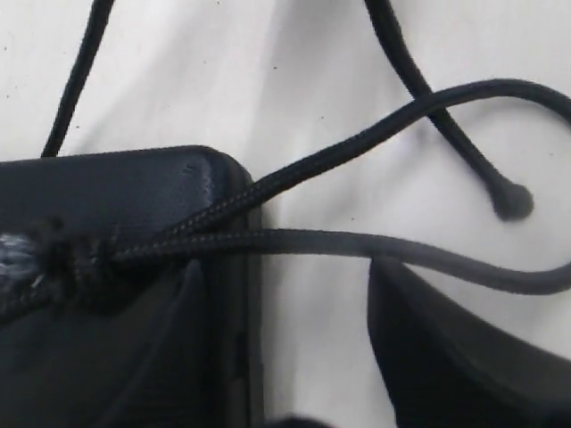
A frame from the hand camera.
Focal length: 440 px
Can you see the case? Yes or no?
Answer: yes
